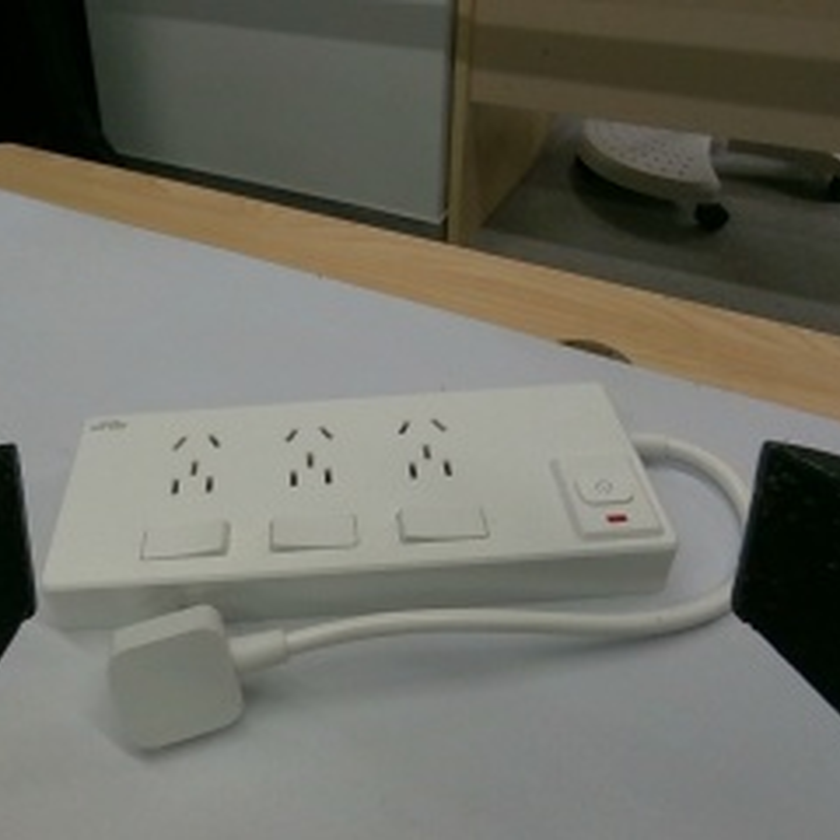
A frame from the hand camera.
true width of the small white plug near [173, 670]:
4 centimetres
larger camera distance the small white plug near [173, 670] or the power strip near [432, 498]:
The power strip
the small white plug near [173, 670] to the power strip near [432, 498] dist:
11 centimetres
